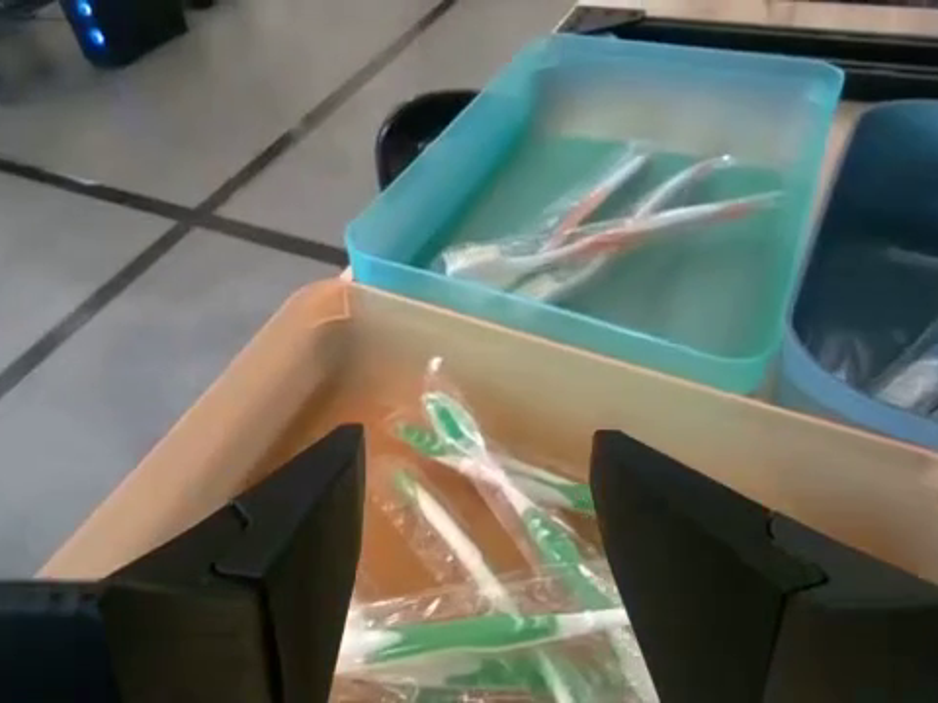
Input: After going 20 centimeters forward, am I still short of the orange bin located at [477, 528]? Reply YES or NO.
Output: NO.
